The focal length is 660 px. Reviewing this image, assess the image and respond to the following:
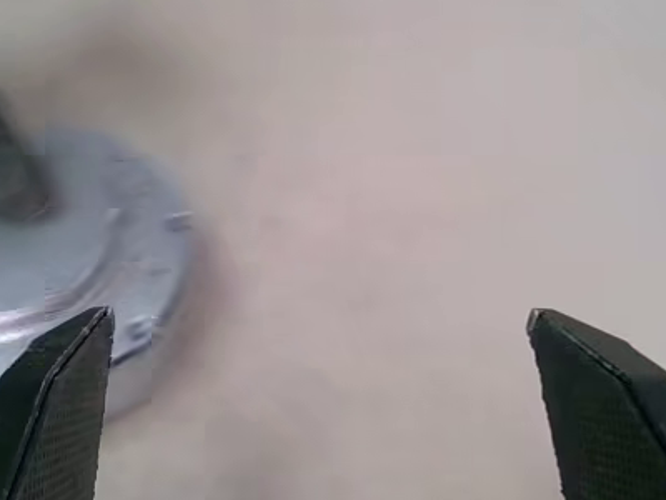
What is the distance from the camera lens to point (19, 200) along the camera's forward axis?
15.2 centimetres

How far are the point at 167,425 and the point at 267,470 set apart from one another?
0.026m

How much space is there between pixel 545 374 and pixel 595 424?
0.016 m

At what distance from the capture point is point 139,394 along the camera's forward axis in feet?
0.506

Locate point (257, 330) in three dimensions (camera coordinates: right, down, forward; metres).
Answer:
(-0.020, 0.021, 0.176)

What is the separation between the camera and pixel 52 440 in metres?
0.071

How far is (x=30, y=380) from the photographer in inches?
2.95

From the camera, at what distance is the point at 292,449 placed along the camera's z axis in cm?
16.0

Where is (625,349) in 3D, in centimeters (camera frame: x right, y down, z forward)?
(3.8, 1.3, 9.1)

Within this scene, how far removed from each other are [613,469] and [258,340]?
106 mm

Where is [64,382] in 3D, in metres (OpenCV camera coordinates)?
(-0.033, 0.016, 0.077)

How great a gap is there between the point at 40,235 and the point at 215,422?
2.47 inches

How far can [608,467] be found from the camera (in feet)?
0.271

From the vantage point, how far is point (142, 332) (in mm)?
155

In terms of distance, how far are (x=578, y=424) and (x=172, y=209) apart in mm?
117

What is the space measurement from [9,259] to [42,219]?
13 mm

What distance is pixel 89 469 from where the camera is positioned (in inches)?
3.36

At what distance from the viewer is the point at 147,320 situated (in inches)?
6.14
